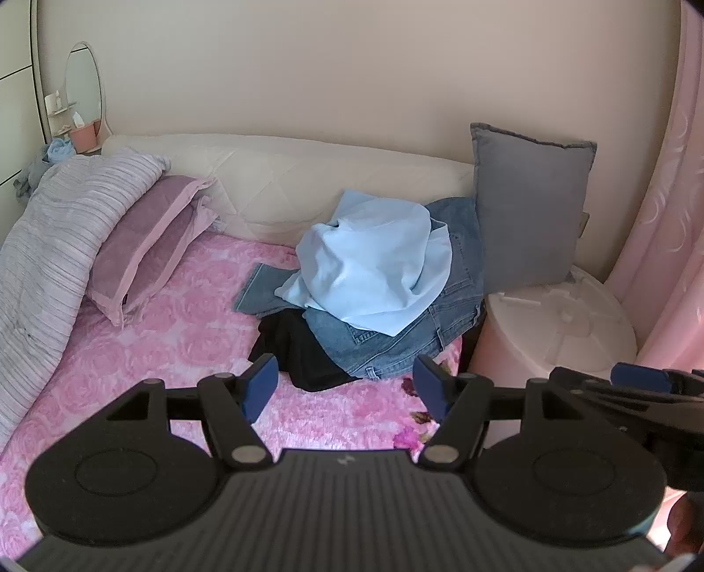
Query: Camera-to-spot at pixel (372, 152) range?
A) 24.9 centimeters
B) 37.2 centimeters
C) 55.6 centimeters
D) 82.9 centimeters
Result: D) 82.9 centimeters
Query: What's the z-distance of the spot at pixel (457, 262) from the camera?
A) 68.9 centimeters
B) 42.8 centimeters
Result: A) 68.9 centimeters
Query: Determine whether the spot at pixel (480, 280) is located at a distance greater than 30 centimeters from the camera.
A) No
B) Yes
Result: B) Yes
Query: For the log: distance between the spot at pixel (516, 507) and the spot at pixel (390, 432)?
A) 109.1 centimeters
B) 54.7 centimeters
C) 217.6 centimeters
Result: B) 54.7 centimeters
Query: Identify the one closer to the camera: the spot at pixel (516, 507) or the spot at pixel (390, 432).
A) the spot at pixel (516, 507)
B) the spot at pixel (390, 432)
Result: A) the spot at pixel (516, 507)
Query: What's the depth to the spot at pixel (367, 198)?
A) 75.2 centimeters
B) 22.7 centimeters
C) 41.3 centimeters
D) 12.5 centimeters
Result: A) 75.2 centimeters
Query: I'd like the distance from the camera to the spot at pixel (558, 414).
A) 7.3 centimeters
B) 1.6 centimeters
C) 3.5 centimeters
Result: A) 7.3 centimeters
